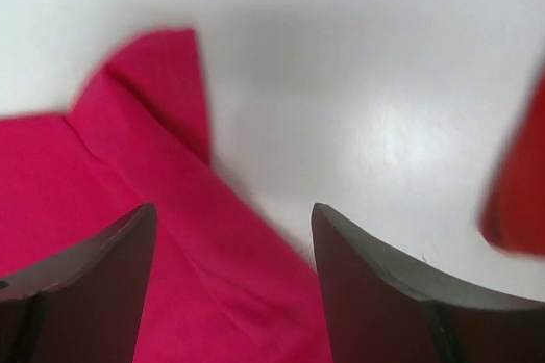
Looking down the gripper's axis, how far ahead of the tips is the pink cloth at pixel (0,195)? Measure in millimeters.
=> approximately 80 mm
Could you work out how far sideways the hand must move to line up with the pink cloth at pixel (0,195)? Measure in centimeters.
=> left: 16.0 cm
